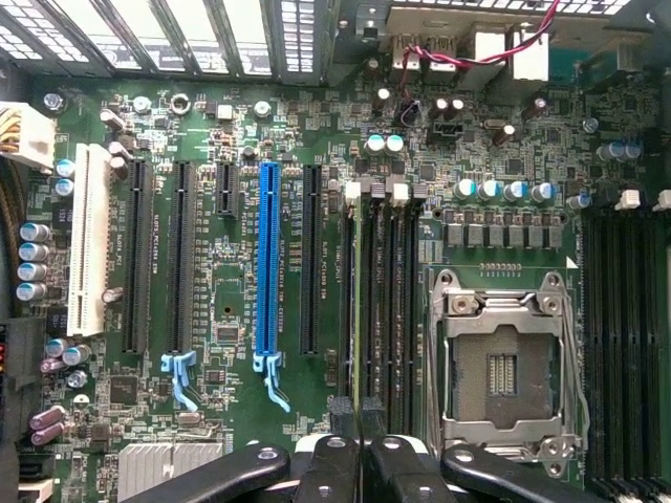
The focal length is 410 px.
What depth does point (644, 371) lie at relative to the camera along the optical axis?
0.208 m

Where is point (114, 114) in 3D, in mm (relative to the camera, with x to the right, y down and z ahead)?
(-103, -67, 192)

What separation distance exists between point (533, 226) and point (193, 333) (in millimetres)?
175

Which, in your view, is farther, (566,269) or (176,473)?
(566,269)

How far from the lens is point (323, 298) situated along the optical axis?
0.201 m

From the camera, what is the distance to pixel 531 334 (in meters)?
0.204

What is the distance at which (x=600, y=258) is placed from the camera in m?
0.211

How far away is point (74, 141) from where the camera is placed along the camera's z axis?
0.646 feet

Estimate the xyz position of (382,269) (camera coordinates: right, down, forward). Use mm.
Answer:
(23, 7, 201)

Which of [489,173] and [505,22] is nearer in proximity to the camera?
[505,22]

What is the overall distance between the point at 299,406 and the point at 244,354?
0.118ft

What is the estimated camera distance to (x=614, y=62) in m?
0.196

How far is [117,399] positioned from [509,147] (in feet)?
0.751

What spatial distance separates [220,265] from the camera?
19.9 cm

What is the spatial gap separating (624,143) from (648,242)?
2.11 inches

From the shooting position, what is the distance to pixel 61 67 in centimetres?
19.1

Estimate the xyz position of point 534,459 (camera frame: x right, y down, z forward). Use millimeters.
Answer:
(97, 99, 199)

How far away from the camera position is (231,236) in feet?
0.657

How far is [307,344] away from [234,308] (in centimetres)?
3.9
